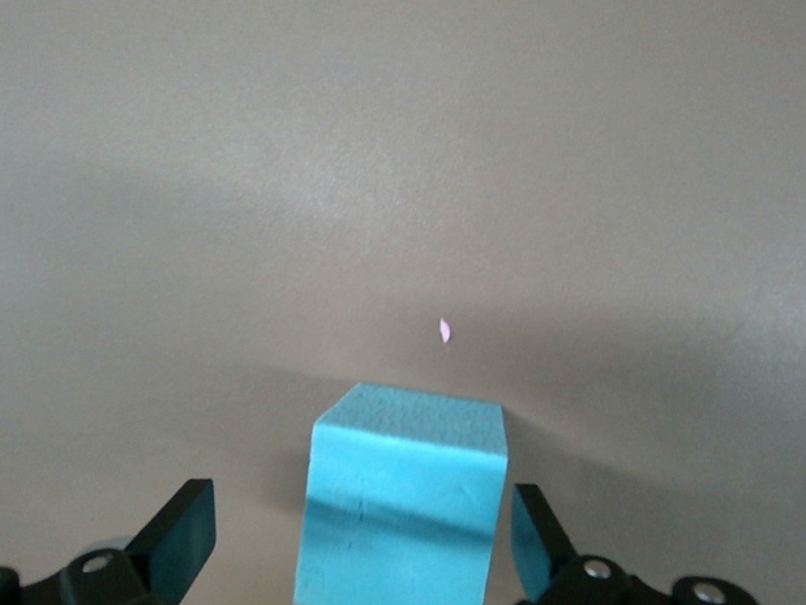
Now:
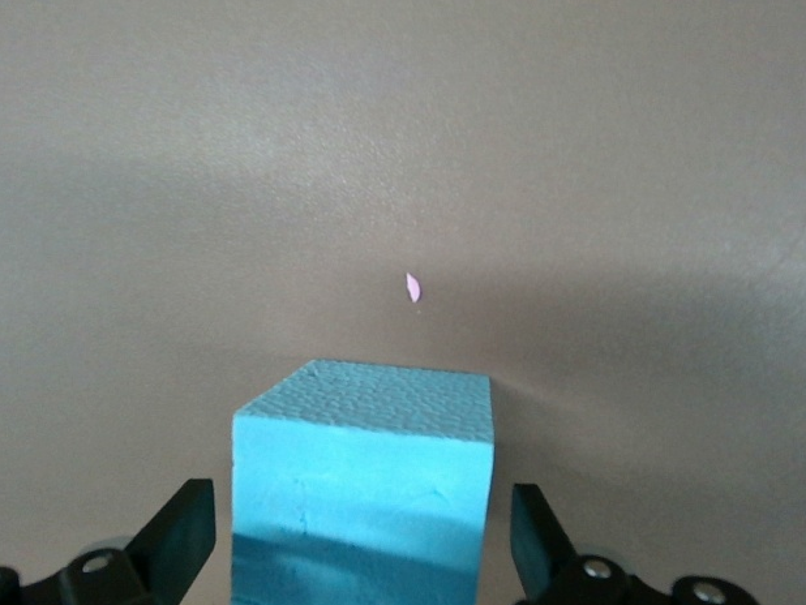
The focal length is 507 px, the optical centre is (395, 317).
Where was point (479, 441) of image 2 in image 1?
[497, 454]
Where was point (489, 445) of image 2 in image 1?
[504, 458]
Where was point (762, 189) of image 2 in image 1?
[724, 271]
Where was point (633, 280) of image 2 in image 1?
[621, 336]
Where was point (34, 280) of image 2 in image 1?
[130, 303]
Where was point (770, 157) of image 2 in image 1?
[731, 246]
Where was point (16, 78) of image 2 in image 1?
[135, 143]
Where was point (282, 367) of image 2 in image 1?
[332, 387]
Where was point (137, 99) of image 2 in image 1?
[231, 165]
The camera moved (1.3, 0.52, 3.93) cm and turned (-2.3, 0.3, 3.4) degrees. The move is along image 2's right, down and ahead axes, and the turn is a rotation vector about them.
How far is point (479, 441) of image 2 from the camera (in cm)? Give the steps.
Match in image 1: (497, 454)
Lens distortion: small
With the camera's turn undone = (497, 454) rotated by (2.3, -0.3, -3.4) degrees = (501, 426)
Disparity in x = 501 - 479 = 22 px
Pixels from centre = 501 - 395 = 106 px
Depth = (focal length × move right - pixels from centre × move ahead) / disparity = (507 × 1.3 - 106 × 3.93) / 22 = (659.1 - 416.58) / 22 = 242.52 / 22 = 11.0 cm
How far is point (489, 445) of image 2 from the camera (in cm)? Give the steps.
Match in image 1: (504, 458)
Lens distortion: small
With the camera's turn undone = (504, 458) rotated by (2.3, -0.3, -3.4) degrees = (508, 430)
Disparity in x = 508 - 489 = 19 px
Pixels from centre = 508 - 395 = 113 px
Depth = (focal length × move right - pixels from centre × move ahead) / disparity = (507 × 1.3 - 113 × 3.93) / 19 = (659.1 - 444.09) / 19 = 215.01 / 19 = 11.3 cm
